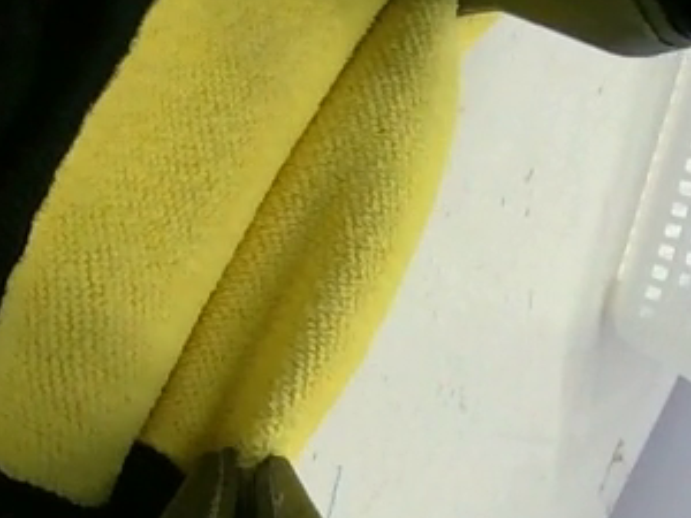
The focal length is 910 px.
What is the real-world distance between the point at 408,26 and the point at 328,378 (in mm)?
66

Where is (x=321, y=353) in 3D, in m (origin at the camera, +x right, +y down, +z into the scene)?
(-0.004, 0.016, 0.152)

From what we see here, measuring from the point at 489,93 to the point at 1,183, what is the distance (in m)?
0.182

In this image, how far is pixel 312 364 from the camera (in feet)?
0.495

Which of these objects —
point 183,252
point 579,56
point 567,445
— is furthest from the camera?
point 567,445

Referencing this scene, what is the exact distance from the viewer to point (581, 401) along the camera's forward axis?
50.2 cm

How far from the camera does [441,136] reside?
174 millimetres

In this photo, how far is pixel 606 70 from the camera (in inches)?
14.24

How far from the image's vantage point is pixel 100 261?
0.133 meters

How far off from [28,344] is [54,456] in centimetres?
1.8

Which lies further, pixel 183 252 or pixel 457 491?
pixel 457 491

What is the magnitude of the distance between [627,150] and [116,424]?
33.4 centimetres

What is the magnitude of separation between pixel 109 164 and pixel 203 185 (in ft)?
0.053

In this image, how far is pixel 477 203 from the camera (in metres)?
0.287

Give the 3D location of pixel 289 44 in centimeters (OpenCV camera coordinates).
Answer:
(-1.0, -3.4, 15.2)

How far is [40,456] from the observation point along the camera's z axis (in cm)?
12.8

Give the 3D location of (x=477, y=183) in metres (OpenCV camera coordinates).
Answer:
(0.039, -0.022, 0.282)

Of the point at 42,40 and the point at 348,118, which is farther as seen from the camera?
the point at 348,118

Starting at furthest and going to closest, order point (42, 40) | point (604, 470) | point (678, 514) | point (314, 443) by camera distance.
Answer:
point (678, 514), point (604, 470), point (314, 443), point (42, 40)

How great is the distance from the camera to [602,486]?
654 mm

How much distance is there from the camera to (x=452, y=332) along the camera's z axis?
298mm

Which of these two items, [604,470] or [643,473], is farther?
[643,473]

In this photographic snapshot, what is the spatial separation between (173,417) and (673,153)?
0.372m
